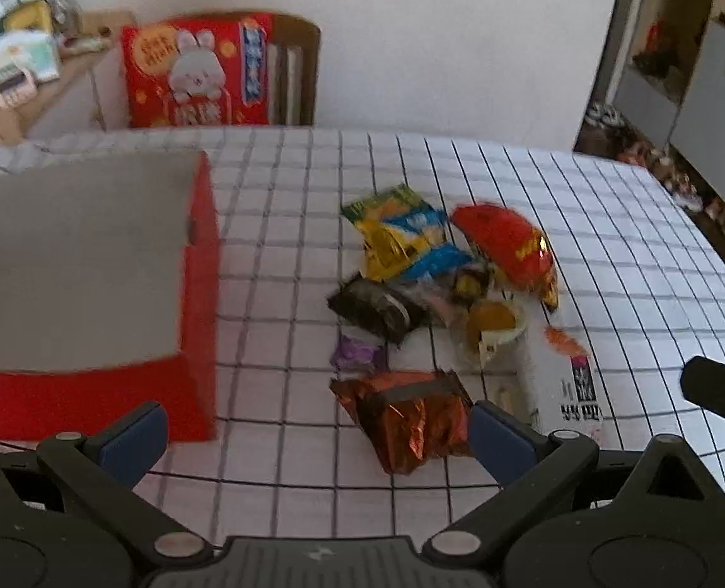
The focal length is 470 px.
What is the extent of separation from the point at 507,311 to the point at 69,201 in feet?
1.270

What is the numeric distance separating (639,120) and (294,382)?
9.461ft

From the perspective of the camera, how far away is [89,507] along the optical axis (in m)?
0.062

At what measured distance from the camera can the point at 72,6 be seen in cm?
81.7

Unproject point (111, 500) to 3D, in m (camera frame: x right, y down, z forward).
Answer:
(-0.041, 0.034, 0.064)

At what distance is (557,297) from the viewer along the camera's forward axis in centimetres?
40.3

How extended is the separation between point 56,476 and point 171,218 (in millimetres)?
358

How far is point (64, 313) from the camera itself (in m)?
0.354

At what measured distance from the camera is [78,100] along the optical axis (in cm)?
71.3

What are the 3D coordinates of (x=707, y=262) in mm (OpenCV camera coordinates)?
(457, -40, 500)

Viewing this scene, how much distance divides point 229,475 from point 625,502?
0.884 ft

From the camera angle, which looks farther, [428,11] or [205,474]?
[428,11]

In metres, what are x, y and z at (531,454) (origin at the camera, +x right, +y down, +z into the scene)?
(0.039, 0.036, 0.098)

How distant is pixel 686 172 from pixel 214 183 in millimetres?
2548

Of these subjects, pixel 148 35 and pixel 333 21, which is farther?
pixel 333 21

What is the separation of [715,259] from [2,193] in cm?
82.8

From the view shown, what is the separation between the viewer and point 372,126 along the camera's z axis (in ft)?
4.080

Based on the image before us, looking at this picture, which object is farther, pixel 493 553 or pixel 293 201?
pixel 293 201

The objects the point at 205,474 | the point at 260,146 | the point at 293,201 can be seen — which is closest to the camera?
the point at 205,474

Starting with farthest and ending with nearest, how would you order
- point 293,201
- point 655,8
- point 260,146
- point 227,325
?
1. point 655,8
2. point 260,146
3. point 293,201
4. point 227,325

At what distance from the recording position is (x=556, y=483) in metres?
0.075

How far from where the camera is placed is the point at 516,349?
0.346 meters

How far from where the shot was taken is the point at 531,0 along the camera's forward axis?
3.244 ft
